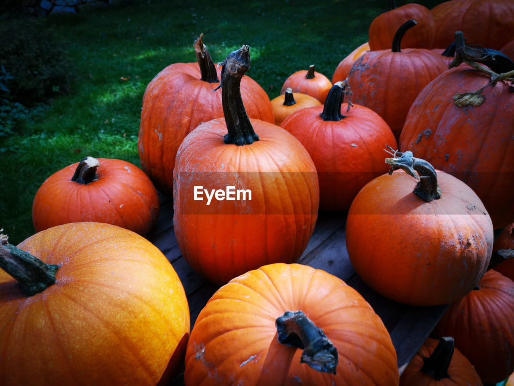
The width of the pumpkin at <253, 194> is twenty-four centimetres.
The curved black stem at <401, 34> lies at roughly one hundred six centimetres from the camera.
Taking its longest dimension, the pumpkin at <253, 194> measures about thirty-eight centimetres.
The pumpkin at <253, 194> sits sixty-eight centimetres from the camera.
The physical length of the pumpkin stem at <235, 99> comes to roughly fifteen centimetres.
